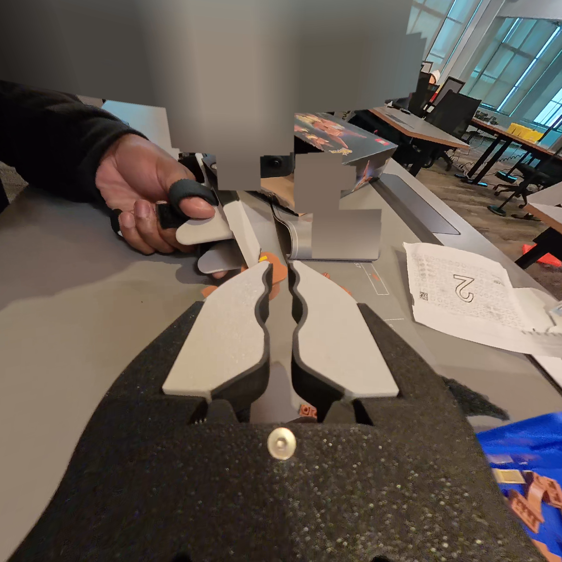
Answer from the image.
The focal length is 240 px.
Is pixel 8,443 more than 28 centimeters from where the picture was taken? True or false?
False.
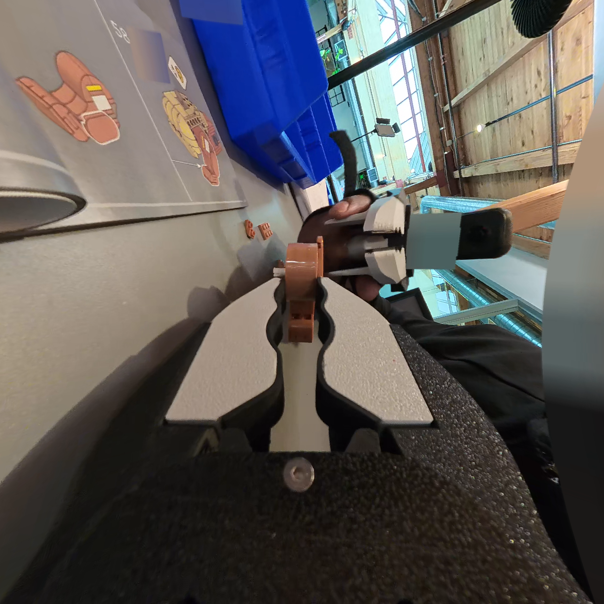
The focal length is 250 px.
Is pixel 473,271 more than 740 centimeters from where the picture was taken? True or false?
False.
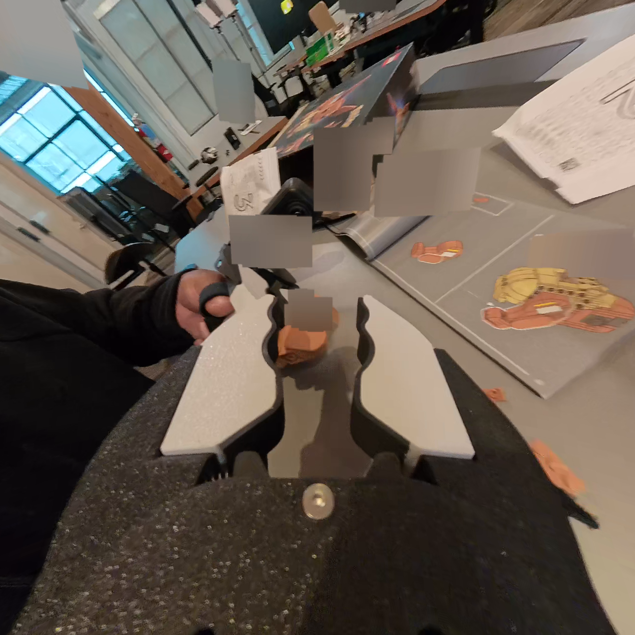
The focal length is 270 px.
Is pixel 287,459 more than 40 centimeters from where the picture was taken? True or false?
False.
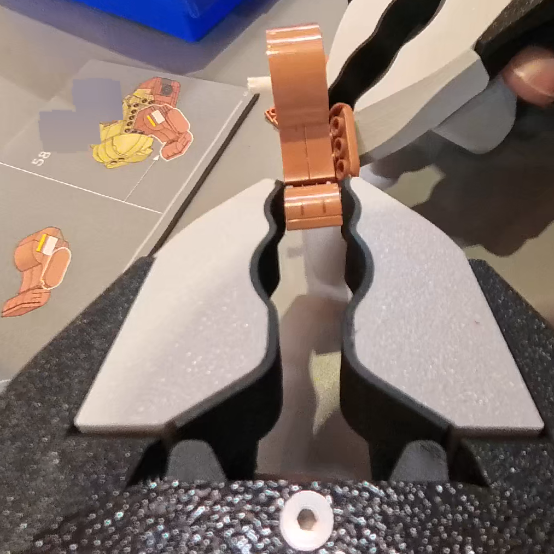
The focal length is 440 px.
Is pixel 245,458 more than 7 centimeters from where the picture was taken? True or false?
True.
